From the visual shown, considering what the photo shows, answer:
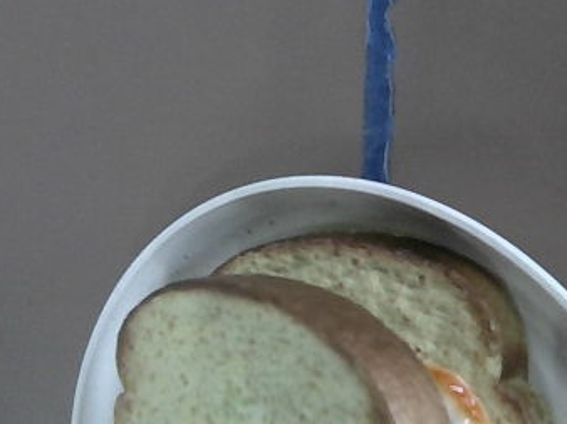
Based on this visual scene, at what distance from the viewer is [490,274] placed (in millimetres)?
189

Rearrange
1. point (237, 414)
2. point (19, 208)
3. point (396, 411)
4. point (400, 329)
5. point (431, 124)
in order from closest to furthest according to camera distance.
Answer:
point (396, 411), point (237, 414), point (400, 329), point (431, 124), point (19, 208)

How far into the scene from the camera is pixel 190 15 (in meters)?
0.273

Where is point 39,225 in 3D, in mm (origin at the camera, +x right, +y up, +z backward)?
(-97, -5, -323)

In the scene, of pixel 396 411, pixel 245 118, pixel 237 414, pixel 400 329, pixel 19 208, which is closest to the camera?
pixel 396 411

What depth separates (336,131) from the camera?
24.2 centimetres

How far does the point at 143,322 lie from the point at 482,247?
0.086 meters

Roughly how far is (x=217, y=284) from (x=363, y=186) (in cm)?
4.7

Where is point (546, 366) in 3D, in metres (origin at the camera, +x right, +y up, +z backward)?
(0.068, -0.040, -0.195)

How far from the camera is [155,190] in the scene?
0.939ft

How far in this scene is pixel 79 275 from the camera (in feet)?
1.019

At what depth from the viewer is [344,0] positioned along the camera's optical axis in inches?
9.36

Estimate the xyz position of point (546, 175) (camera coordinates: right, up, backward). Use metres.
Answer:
(0.071, 0.010, -0.205)

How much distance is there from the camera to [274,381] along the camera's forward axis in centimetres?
17.3

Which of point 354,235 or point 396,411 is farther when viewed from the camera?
point 354,235

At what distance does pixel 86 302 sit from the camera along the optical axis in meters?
0.309

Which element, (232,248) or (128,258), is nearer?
(232,248)

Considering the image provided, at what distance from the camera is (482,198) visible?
0.706ft

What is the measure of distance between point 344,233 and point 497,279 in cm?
4.6

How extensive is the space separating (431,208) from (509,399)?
1.99 inches

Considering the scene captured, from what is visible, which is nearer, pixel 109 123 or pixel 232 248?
pixel 232 248

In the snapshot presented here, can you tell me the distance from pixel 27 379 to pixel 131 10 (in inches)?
6.18

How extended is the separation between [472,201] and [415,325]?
4.2 centimetres
